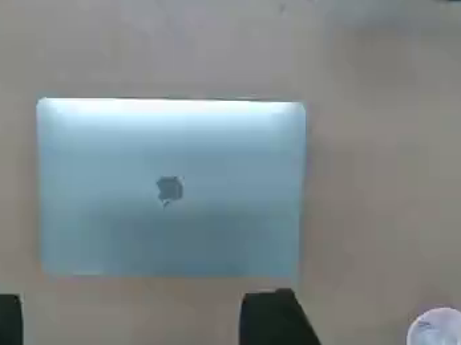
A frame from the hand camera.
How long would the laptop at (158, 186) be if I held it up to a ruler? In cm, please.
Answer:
Roughly 30.3 centimeters at its longest.
